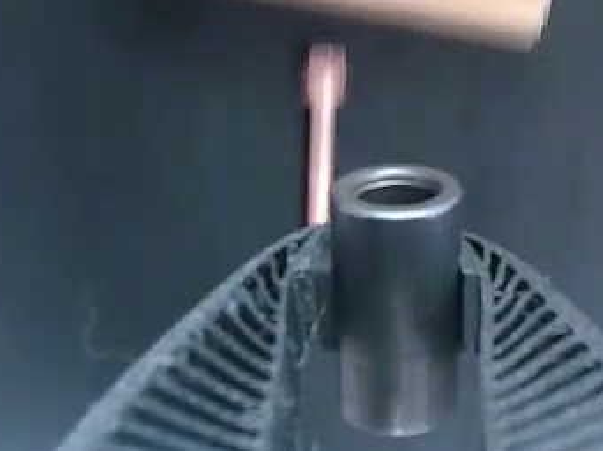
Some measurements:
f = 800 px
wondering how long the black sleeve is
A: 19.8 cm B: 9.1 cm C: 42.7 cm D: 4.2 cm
D
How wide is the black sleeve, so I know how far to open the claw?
2.0 cm.
